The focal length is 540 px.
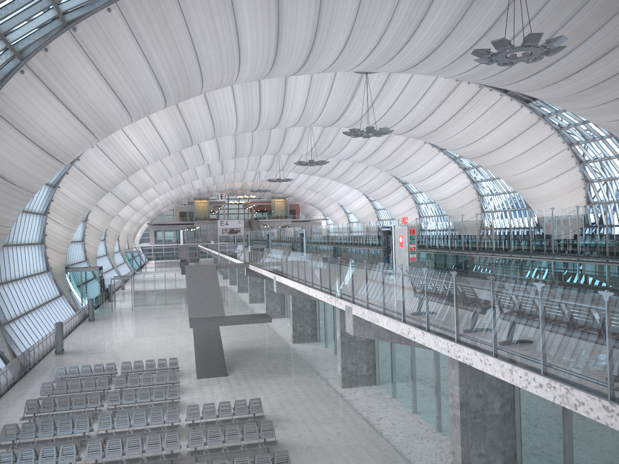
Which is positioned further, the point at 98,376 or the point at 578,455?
the point at 98,376

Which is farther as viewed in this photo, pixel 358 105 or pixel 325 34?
pixel 358 105

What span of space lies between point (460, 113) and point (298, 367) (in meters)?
31.1

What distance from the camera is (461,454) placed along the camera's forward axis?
44.0ft

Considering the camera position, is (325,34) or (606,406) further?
(325,34)

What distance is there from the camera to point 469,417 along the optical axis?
1347 cm

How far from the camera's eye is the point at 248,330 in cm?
3733

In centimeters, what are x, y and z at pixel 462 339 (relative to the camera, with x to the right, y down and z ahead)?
(222, 157, 781)

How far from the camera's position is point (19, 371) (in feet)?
86.3

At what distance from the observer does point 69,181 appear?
40873mm

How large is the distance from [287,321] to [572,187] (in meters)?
31.7

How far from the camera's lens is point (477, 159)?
5516cm

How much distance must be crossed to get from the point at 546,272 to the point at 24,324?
99.6ft

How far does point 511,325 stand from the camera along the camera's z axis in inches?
261

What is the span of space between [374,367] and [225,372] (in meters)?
7.24

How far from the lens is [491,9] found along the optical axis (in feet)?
91.3

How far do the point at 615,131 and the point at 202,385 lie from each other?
114 ft

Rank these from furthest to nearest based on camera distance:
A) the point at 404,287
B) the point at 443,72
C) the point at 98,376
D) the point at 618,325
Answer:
the point at 443,72 > the point at 98,376 > the point at 404,287 > the point at 618,325

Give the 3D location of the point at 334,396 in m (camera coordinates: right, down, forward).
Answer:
(1.02, 6.68, 21.72)

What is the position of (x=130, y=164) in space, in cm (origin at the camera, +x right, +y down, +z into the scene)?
(-1469, -554, 4410)

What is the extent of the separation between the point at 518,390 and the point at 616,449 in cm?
311

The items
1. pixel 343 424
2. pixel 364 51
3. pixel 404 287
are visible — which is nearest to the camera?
pixel 404 287

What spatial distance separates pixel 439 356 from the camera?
58.4 ft
